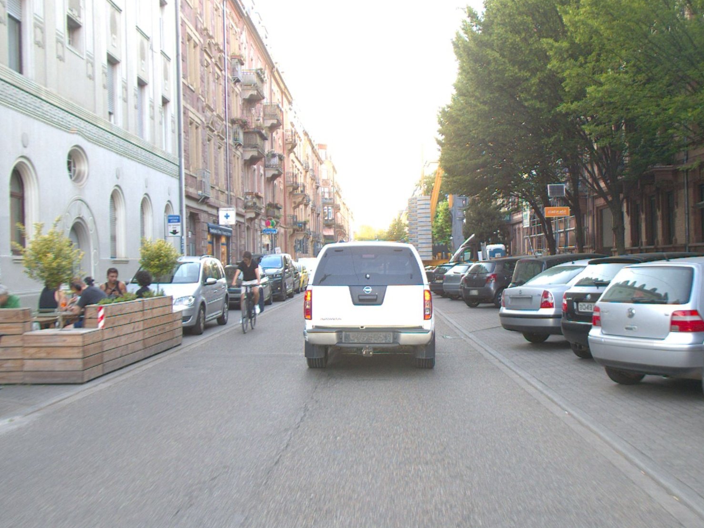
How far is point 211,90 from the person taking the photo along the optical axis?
3774 centimetres

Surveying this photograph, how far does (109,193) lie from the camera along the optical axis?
74.5 ft

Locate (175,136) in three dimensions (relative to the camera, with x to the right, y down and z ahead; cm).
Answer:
(-693, -477, 3059)

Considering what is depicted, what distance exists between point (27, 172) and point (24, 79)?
1.97 metres

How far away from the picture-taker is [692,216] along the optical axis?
29226 mm

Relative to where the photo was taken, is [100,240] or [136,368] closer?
[136,368]

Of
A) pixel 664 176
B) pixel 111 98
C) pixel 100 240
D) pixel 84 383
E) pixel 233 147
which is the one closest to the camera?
pixel 84 383

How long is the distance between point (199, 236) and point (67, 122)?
14.6 metres

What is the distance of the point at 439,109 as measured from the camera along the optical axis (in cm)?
3304

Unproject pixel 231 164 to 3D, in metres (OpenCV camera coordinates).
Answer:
(-6.44, -5.05, 41.45)

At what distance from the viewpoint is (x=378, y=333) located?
1002cm

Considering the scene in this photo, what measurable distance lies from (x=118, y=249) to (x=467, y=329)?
39.4 feet

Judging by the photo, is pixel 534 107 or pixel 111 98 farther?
pixel 534 107

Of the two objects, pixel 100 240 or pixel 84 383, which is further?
pixel 100 240

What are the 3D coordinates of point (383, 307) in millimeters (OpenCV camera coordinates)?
(406, 542, 10018)

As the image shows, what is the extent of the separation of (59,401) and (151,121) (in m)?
20.2

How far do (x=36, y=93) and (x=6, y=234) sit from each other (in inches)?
138

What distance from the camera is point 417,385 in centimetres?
942

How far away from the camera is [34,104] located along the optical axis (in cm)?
1786

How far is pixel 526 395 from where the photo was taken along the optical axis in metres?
8.70

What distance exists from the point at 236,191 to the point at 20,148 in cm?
2596

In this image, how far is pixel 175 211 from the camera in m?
30.3

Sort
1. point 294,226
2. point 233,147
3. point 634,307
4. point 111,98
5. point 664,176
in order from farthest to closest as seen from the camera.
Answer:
1. point 294,226
2. point 233,147
3. point 664,176
4. point 111,98
5. point 634,307
